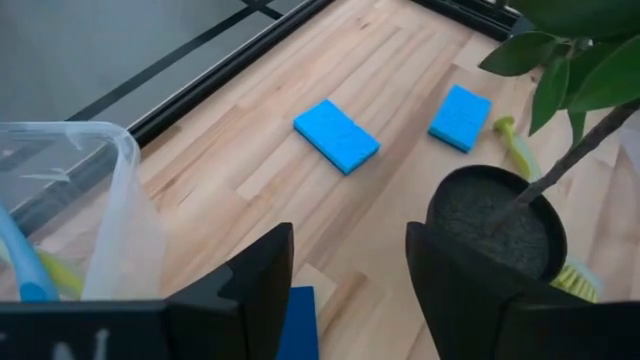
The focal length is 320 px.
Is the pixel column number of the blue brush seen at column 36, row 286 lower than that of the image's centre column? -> yes
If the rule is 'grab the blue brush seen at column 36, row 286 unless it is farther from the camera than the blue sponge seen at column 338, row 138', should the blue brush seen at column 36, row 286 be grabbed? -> yes
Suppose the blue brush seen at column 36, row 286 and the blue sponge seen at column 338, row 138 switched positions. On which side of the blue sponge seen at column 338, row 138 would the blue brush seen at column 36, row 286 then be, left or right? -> right
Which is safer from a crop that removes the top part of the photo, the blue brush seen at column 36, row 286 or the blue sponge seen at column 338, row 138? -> the blue brush
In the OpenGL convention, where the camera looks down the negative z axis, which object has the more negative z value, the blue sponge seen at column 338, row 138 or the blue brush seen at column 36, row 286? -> the blue sponge
